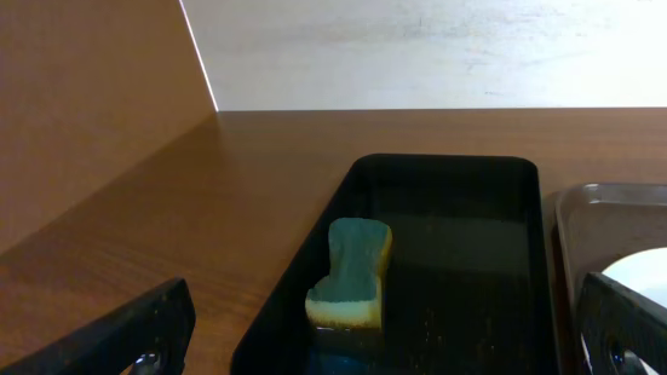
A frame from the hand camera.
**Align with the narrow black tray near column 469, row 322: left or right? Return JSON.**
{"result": "right"}

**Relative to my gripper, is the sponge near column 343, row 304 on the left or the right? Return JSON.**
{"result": "left"}

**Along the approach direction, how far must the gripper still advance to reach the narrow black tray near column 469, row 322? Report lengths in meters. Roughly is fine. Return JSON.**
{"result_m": 0.13}

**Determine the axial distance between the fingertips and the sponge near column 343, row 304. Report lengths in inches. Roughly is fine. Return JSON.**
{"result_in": 5}

